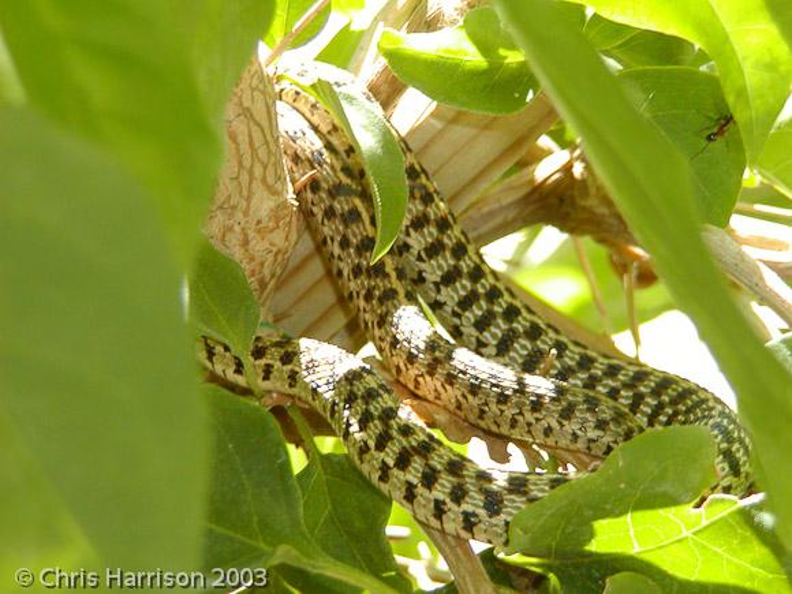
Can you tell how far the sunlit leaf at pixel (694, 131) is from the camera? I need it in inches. 27.1 in
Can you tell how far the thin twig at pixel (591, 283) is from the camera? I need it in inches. 34.5 in
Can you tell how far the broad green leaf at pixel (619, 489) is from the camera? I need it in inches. 22.5 in
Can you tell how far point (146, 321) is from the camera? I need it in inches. 13.2 in
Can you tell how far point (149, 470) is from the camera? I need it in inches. 13.1 in
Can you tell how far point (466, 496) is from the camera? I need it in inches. 29.9 in
